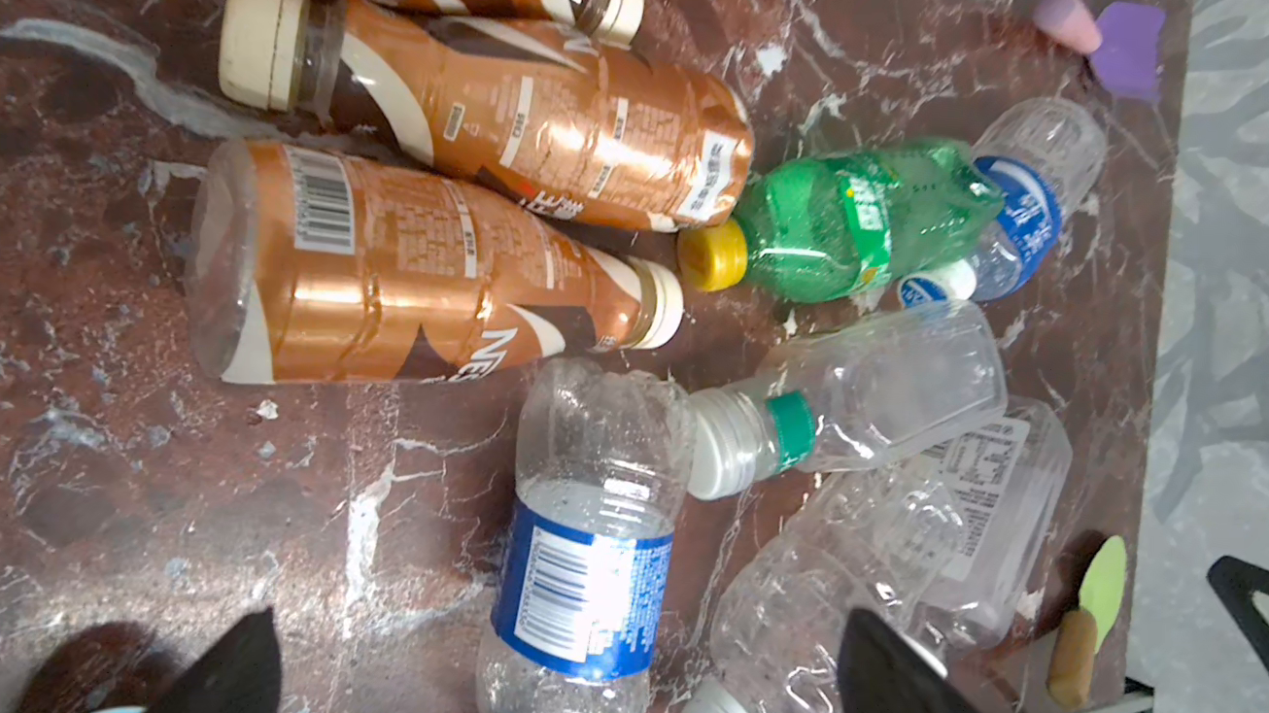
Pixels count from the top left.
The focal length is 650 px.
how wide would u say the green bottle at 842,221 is 5.6 cm
